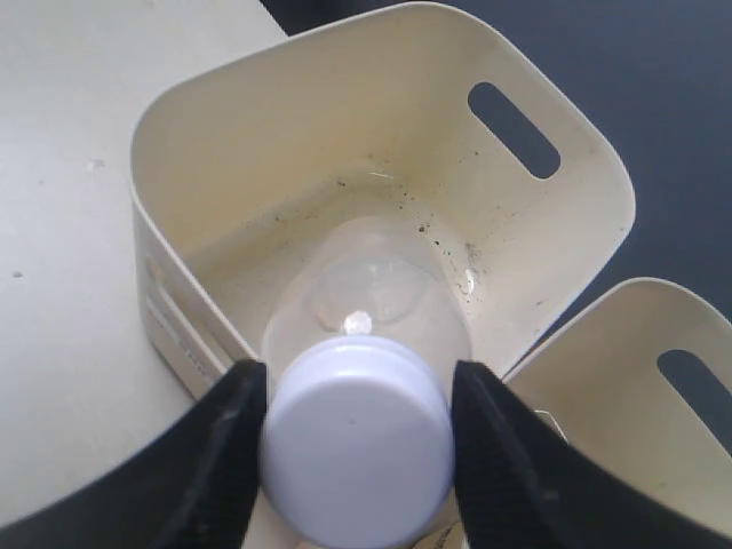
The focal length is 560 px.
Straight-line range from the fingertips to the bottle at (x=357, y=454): 2.1 cm.
